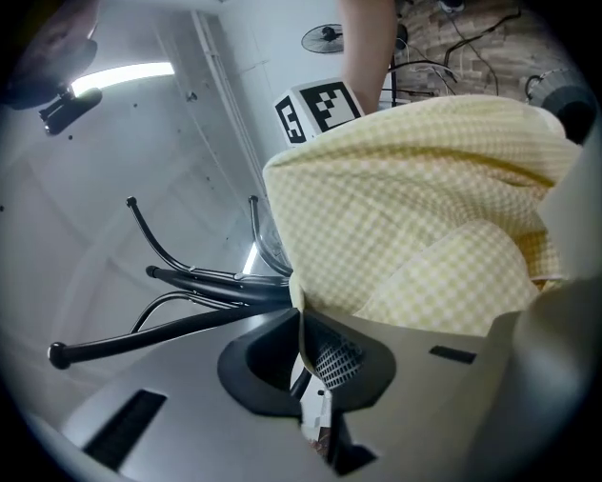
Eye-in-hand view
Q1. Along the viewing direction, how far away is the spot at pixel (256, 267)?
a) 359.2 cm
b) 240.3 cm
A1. a)

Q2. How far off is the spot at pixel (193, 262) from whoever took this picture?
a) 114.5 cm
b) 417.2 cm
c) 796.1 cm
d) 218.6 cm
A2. d)

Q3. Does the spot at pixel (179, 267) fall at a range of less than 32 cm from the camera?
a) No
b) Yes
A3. b)

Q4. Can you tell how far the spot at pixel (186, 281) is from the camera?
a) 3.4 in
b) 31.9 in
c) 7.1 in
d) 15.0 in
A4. c)

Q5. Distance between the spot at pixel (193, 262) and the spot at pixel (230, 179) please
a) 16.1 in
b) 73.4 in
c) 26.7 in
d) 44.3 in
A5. b)

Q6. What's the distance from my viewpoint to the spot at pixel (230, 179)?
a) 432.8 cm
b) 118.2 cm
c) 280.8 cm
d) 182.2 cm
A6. c)

